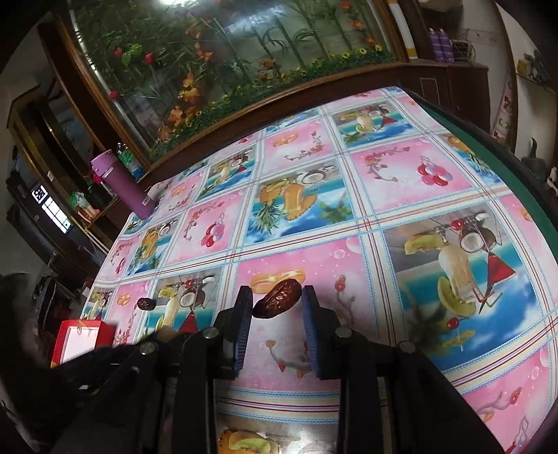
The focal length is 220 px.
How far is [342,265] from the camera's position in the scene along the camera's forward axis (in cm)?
17.1

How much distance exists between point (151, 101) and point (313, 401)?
60.73 inches

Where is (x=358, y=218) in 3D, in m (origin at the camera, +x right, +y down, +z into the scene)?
(0.079, -0.017, 0.196)

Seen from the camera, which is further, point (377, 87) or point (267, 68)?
point (267, 68)

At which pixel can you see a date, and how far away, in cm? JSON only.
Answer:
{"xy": [279, 300], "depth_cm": 11.4}

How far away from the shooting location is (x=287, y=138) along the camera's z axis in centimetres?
38.2

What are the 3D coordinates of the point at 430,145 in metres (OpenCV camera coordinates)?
(0.209, -0.123, 0.216)

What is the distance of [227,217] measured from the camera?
296mm

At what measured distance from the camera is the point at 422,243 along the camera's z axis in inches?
5.81

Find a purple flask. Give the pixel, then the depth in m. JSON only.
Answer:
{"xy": [120, 182], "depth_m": 0.421}

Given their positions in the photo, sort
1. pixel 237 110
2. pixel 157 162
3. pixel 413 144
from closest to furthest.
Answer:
1. pixel 413 144
2. pixel 237 110
3. pixel 157 162

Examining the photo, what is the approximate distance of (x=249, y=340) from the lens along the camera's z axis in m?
0.16

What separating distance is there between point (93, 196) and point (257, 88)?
58.05 inches

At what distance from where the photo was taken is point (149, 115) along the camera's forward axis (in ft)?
3.49

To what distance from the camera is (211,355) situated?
0.07 metres

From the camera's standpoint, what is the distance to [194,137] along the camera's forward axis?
3.716 feet

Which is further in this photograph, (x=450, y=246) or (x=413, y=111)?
(x=413, y=111)

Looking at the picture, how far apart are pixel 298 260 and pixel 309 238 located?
0.03 meters

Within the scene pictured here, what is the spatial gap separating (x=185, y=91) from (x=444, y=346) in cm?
140.2

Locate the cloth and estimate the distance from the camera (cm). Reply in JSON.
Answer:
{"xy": [400, 167], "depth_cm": 21.5}
